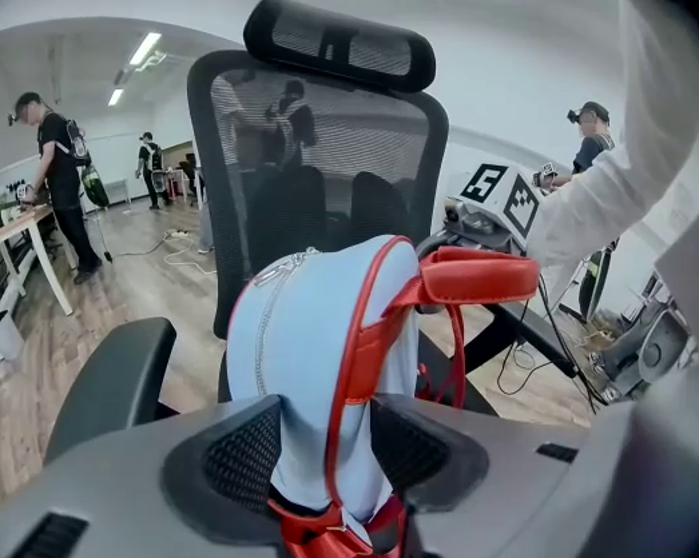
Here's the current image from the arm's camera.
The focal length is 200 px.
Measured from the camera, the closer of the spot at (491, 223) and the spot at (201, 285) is the spot at (491, 223).
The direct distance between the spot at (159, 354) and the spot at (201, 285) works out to 146.6 cm.
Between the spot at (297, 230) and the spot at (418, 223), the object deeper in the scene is the spot at (418, 223).
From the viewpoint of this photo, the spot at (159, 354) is 12.9 cm away.
